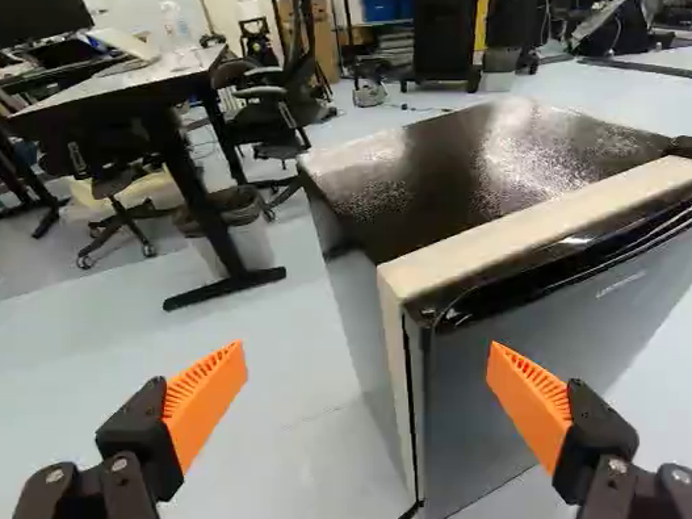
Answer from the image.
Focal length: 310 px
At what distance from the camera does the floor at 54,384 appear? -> 1.27 m
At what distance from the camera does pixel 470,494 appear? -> 0.64 m
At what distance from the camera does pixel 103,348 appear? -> 1.37 m
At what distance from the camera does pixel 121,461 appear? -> 0.10 m
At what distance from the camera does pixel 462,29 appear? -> 3.44 m
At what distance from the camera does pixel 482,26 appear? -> 3.74 m
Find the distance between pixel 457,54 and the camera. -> 3.60 m
